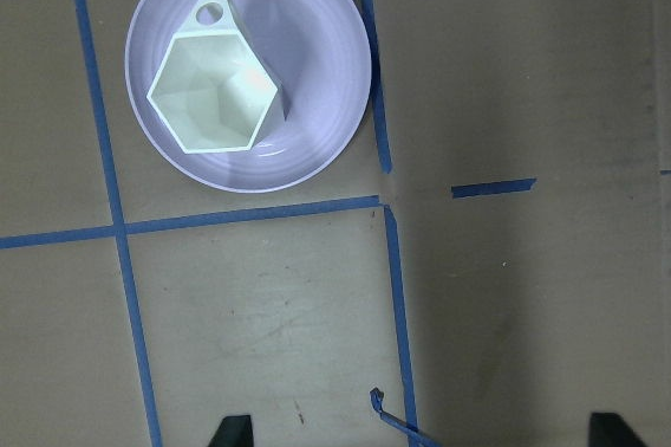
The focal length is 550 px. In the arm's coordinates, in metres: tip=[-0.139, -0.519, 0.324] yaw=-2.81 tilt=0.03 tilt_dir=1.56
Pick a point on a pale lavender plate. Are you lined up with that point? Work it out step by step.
Pale lavender plate: pixel (303, 20)
Spot straight below the gripper: (399, 238)
Error right in the image ≈ -0.078 m
Error up in the image ≈ 0.185 m
Image right, in the arm's axes = (cos(yaw), sin(yaw)) = (cos(-2.81), sin(-2.81)) = (-0.946, -0.326)
Image up, in the arm's axes = (-sin(yaw), cos(yaw)) = (0.326, -0.946)
Move = error right × image right + error up × image up = -0.078 × (-0.946, -0.326) + 0.185 × (0.326, -0.946) = (0.134, -0.150) m
New position = tip + move = (-0.139, -0.519) + (0.134, -0.150) = (-0.005, -0.669) m
Distance to move = √(0.134² + (-0.150)²) = 0.201 m
Lined up (within 0.02 m)? 0.201 ≥ 0.02, so no
